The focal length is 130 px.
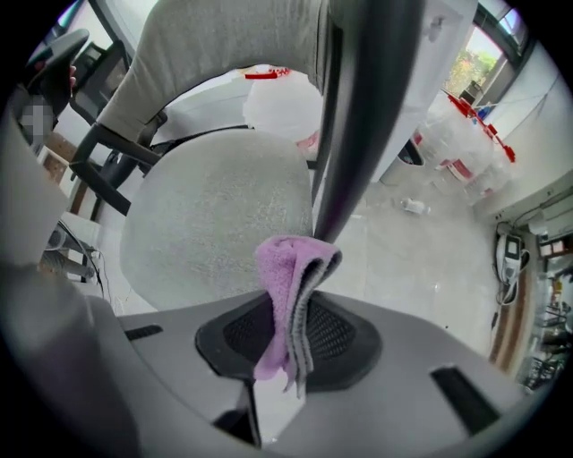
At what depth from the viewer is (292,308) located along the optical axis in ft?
0.284

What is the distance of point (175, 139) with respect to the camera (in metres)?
0.804

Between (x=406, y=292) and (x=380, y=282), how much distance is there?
0.558ft

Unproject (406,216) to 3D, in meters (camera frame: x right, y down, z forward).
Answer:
(0.627, -0.044, 0.588)

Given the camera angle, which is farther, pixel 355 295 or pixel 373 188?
pixel 373 188

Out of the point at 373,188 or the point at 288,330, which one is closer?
the point at 288,330

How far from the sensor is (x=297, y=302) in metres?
0.088

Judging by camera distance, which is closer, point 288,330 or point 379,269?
point 288,330

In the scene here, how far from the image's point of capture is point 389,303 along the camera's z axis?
48.5 centimetres

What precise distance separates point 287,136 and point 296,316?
51.3 cm

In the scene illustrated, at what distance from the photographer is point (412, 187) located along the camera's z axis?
0.635 meters

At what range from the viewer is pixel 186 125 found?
0.705 meters

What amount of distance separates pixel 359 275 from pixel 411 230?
1.281 ft

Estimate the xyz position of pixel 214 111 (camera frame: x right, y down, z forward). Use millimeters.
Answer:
(-476, -721, 634)

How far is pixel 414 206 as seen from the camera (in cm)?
55.9

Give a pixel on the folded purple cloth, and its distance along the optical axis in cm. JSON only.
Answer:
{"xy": [289, 277], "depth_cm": 9.5}

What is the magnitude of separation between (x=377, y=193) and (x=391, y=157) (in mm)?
199

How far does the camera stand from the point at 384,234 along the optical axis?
0.571 metres
